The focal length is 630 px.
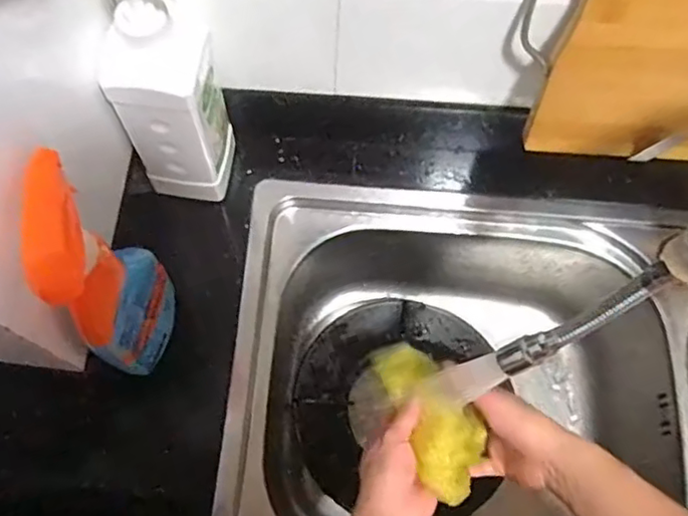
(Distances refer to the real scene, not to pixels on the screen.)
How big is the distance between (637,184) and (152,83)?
0.509 meters

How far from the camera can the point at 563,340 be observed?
1.518 feet

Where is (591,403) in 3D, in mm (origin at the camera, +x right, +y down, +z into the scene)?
(289, 171, 777)

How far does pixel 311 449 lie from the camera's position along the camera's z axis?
28.93 inches

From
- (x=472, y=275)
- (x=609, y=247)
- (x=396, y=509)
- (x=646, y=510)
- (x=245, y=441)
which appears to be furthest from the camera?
(x=472, y=275)

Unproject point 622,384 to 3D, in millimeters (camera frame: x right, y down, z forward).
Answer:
(317, 146, 758)

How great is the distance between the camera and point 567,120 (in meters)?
0.559

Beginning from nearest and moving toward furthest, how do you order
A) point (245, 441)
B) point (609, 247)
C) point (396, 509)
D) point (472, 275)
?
point (396, 509) < point (245, 441) < point (609, 247) < point (472, 275)

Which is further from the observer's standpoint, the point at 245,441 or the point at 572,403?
the point at 572,403

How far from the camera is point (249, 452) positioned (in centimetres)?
59.8

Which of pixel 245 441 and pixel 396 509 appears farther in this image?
pixel 245 441

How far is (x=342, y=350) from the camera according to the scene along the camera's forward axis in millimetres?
763

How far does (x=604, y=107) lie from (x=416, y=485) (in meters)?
0.353

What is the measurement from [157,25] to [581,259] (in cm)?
50.9

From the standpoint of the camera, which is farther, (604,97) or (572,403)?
(572,403)

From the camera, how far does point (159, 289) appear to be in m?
0.571

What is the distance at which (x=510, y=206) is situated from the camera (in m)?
0.705

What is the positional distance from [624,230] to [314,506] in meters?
0.448

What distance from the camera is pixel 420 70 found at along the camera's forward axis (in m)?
0.724

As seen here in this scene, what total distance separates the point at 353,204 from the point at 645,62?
11.64 inches

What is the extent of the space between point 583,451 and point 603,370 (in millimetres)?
308

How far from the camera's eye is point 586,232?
0.669 meters

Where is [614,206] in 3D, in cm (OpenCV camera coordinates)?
(28.3, -5.5, 69.1)
